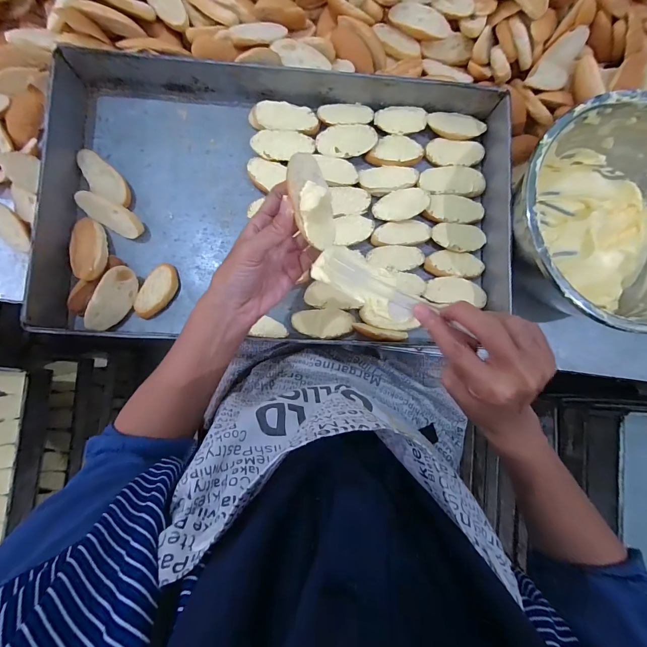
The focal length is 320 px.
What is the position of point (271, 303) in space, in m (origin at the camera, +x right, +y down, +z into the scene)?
(-0.051, -0.020, 0.312)

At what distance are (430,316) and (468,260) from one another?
25.7cm

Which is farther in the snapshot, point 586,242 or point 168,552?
point 586,242

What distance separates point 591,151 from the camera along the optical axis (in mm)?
459

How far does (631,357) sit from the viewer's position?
0.483 meters

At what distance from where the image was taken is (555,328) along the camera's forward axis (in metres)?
0.485

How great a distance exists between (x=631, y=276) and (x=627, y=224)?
0.259ft

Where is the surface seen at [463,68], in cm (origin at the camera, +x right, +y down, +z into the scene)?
(21.1, -38.4, 48.0)

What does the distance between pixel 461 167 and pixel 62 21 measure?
0.563 metres

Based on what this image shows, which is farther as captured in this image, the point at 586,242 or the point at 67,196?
the point at 586,242

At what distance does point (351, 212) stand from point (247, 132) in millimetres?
195

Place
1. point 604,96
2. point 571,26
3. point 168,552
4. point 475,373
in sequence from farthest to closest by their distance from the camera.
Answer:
point 571,26 → point 604,96 → point 475,373 → point 168,552

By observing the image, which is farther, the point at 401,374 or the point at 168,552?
the point at 401,374

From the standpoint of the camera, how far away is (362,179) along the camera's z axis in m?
0.463

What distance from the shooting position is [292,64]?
0.428m

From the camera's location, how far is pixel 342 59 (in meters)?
0.450

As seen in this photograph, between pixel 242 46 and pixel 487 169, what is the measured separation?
38.4cm

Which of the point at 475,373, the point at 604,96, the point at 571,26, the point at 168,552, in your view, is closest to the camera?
the point at 168,552

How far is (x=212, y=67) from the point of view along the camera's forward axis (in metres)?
0.422

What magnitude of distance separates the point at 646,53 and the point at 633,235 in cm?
24.1

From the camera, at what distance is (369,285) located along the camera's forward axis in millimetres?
279

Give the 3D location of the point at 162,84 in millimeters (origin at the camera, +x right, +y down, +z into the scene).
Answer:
(-223, -330, 440)

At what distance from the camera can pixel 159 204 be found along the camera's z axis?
45.8cm
